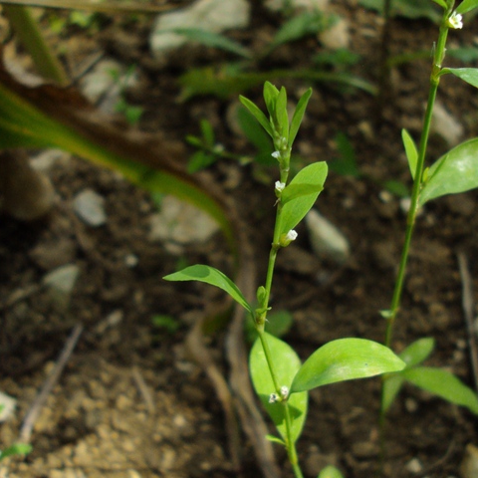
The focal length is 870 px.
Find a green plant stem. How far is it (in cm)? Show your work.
Pixel: (36, 44)
Endpoints: (10, 5), (63, 85)
Size in pixels = sqrt((63 - 10)^2 + (85 - 5)^2) = 96 px
Real size: about 2.8 cm
Depth = focal length * real size / size in pixels = 870 * 2.8 / 96 = 25.4 cm
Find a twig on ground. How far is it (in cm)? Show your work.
Pixel: (219, 388)
Endpoints: (193, 325), (239, 470)
Size in pixels = sqrt((239 - 193)^2 + (470 - 325)^2) = 152 px
Real size: about 4.0 cm
Depth = focal length * real size / size in pixels = 870 * 4.0 / 152 = 22.9 cm
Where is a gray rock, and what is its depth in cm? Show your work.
Pixel: (181, 223)
Endpoints: (151, 219), (218, 228)
Size in pixels = sqrt((218 - 151)^2 + (228 - 219)^2) = 68 px
Real size: about 2.0 cm
Depth = focal length * real size / size in pixels = 870 * 2.0 / 68 = 25.6 cm
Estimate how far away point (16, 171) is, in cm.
23.8
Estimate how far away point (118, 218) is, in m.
0.261
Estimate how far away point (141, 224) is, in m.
0.261
